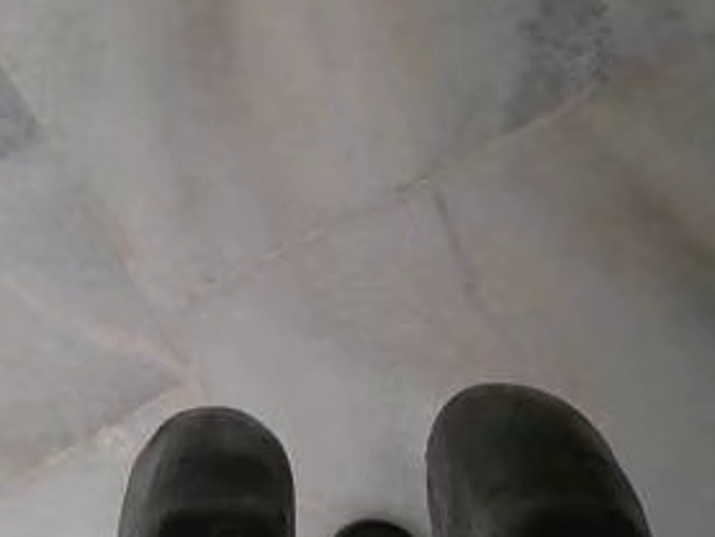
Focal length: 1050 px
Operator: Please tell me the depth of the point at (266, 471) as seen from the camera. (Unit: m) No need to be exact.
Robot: 0.09
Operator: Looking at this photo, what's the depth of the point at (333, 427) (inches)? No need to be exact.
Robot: 26
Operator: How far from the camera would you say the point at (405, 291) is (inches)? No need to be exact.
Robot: 27
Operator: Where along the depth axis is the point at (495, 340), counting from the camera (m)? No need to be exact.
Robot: 0.68
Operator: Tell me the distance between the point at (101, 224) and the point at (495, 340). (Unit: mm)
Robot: 263
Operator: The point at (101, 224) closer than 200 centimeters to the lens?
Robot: yes
